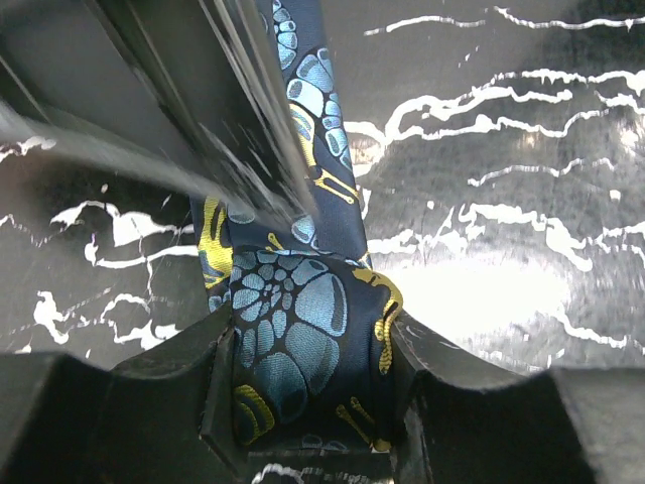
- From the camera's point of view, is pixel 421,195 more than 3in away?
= yes
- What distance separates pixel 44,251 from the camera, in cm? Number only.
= 16.6
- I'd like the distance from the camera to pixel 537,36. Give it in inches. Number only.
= 6.9
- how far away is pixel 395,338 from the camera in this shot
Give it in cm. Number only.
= 10.1
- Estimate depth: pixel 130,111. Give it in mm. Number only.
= 97
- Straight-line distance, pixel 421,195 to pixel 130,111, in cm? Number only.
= 11.0
